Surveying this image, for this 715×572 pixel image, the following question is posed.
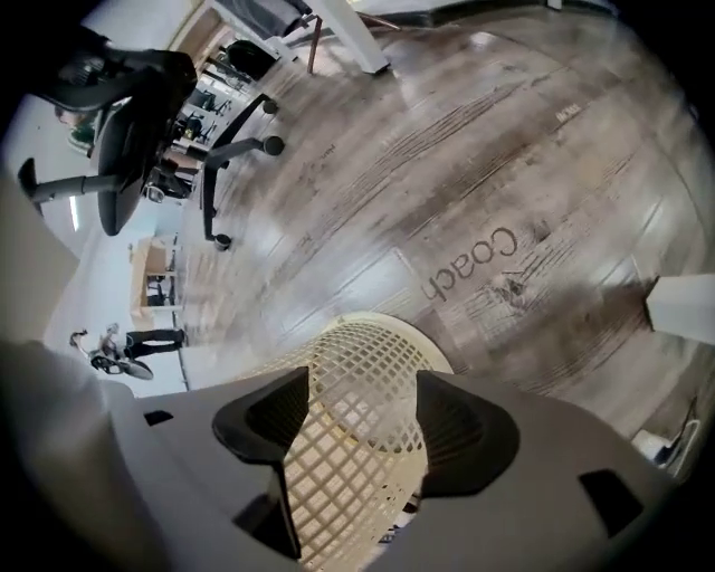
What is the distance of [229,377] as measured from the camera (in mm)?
607

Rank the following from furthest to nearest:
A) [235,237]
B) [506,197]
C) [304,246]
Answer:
[235,237]
[304,246]
[506,197]

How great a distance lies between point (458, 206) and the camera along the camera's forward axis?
18.7 centimetres

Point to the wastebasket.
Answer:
[370,369]

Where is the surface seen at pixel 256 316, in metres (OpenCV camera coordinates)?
(-0.294, 0.081, 0.429)

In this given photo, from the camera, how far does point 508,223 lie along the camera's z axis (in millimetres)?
157

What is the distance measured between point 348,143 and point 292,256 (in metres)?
0.262

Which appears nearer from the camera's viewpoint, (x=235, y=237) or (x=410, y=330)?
(x=410, y=330)

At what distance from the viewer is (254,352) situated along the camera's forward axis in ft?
1.470

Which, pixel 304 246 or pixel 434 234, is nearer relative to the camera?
pixel 434 234

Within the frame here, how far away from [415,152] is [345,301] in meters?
0.263

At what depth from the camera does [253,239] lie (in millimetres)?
445

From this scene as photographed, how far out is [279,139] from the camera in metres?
0.366

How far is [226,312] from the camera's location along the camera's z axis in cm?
57.3

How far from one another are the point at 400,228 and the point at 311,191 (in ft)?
0.728

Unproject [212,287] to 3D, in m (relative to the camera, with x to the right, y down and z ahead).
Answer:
(-0.740, -0.002, 0.687)

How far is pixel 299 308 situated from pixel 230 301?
16.49 inches

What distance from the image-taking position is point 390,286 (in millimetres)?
236
